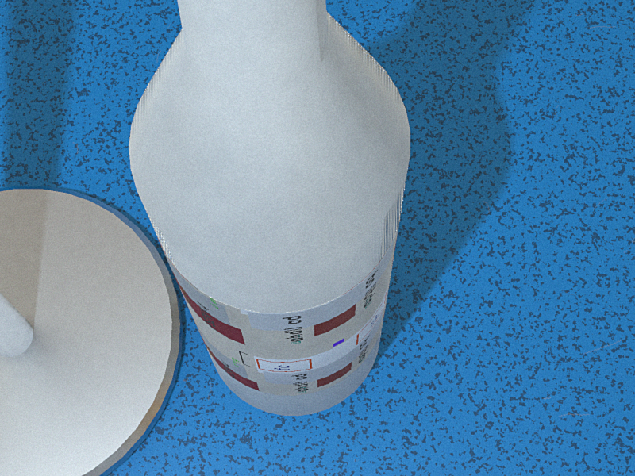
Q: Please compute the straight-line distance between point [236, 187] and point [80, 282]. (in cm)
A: ~22.1 cm
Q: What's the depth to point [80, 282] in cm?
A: ~44.3 cm
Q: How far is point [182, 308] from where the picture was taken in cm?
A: ~45.2 cm
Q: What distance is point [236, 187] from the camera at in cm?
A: ~24.1 cm
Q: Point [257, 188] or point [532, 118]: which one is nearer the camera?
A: point [257, 188]
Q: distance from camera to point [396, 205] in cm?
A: ~27.5 cm
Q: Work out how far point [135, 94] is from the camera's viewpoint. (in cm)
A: ~49.2 cm
